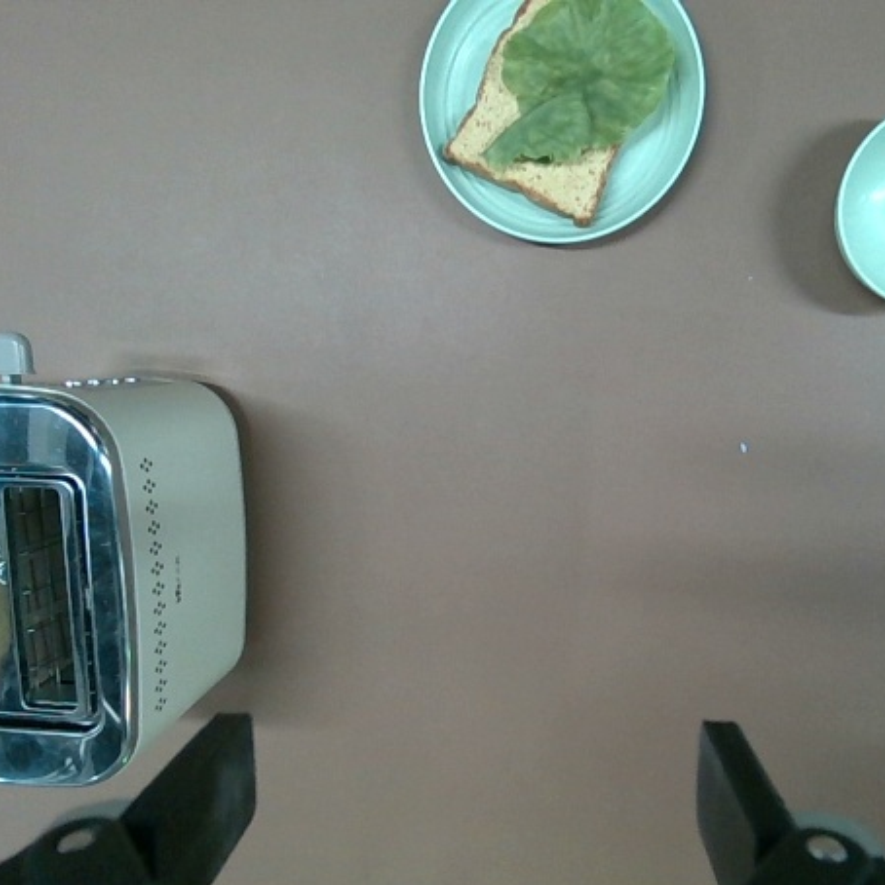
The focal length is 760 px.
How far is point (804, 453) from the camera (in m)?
0.572
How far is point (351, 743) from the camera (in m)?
0.640
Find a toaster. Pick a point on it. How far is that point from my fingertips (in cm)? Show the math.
Where the fingertips would meet: at (477, 762), depth ≈ 16.4 cm
Toaster: at (100, 482), depth ≈ 43.6 cm
Forward = object depth − fingertip depth = 43.6 − 16.4 = 27.2 cm
Right of the fingertips ≈ -23.6 cm
Down from the fingertips ≈ -5.9 cm
Distance = √(forward² + right² + down²) = √(27.2² + (-23.6)² + (-5.9)²) = 36.5 cm
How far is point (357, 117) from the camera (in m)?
0.557
